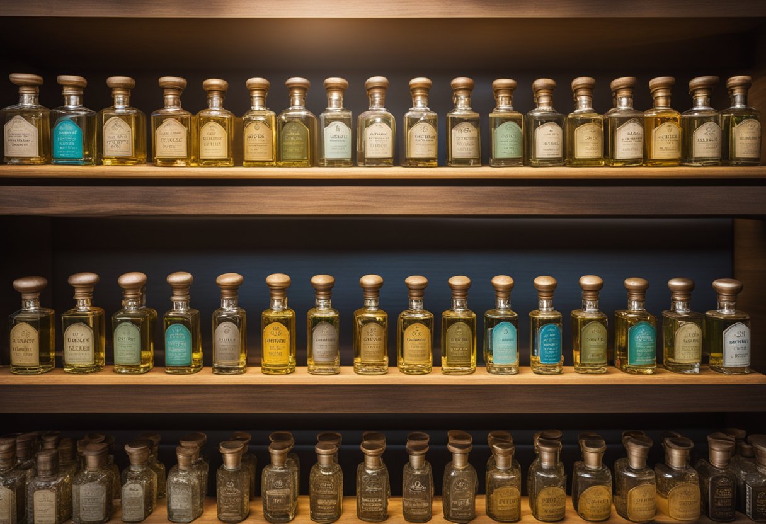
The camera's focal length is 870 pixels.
- Does a 30 mm opening suffice to grasp the small apothecary bottle located at x=31, y=330 across its width?
= No.
- What is the maximum extent of the small apothecary bottle located at x=31, y=330? Answer in mm. Roughly is fine. Leave out the unit.
= 104
- How far do you reckon the small apothecary bottle located at x=31, y=330 is from the glass perfume bottle located at x=181, y=329? Answer in mm. Roughly is fine. Leave out the unit.
= 159
- Let me know the length of the glass perfume bottle located at x=181, y=329. Answer in mm. Roughly is fine. Leave out the unit.
= 111
- how wide would u say the glass perfume bottle located at x=181, y=329 is
Answer in mm. Roughly is fine. Leave out the unit.
= 37
- Along the viewing direction, how far away is the small apothecary bottle located at x=31, y=330? Answer in mm. Roughly is fine. Leave out the unit.
= 933
